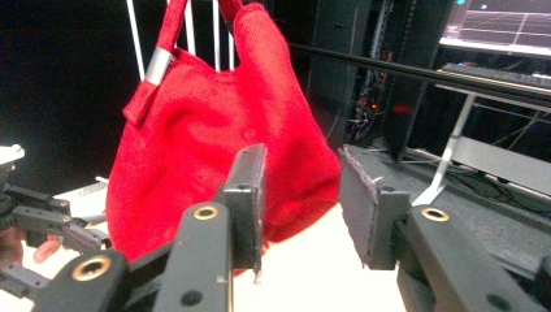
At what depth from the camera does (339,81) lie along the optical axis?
162.5 cm

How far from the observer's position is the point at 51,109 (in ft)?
2.328

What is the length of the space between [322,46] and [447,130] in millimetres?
1112

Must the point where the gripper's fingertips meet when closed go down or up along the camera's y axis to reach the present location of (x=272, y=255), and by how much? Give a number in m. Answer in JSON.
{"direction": "down", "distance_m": 0.165}

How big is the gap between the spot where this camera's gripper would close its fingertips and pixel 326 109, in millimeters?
1695

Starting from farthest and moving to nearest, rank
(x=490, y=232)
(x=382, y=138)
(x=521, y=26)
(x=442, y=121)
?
(x=382, y=138) → (x=442, y=121) → (x=490, y=232) → (x=521, y=26)

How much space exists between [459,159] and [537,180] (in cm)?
33.6

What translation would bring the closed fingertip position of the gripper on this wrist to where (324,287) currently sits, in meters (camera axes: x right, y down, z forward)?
(0.067, 0.198, 0.323)

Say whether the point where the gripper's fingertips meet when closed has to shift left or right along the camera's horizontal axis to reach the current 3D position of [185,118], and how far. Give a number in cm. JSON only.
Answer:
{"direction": "left", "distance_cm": 5.7}

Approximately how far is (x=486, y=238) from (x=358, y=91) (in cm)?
114.6

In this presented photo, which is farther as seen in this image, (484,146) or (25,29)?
(484,146)

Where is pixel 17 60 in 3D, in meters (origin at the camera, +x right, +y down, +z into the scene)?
(-0.585, -0.216, 0.639)

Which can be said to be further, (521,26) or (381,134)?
(381,134)

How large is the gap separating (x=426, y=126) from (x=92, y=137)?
2.088 m

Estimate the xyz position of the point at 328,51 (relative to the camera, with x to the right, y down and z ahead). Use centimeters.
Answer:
(24.4, -47.8, 129.4)

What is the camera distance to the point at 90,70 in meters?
0.749

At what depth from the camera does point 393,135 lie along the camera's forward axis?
190.3cm

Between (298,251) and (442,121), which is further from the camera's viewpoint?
(442,121)

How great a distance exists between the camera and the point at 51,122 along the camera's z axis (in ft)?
2.348

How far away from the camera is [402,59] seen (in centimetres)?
190.9

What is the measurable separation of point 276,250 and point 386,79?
1.837 m

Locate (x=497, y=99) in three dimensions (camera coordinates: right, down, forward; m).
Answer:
(0.785, -0.198, 0.991)

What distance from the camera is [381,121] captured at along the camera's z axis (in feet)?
7.055

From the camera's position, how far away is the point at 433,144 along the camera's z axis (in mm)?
2097

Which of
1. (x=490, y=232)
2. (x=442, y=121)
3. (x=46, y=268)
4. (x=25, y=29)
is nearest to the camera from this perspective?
(x=46, y=268)

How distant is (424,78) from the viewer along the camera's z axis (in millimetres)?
1042

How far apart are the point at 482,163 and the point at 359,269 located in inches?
56.37
